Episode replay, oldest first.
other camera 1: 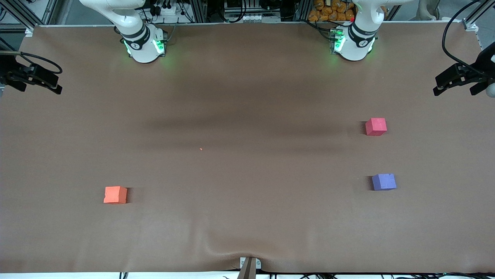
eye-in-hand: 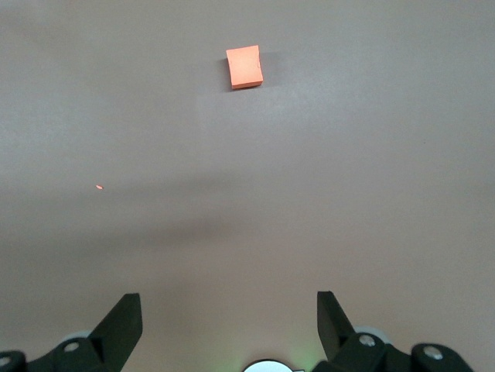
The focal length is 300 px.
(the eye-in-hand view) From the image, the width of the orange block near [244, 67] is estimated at 6 centimetres.
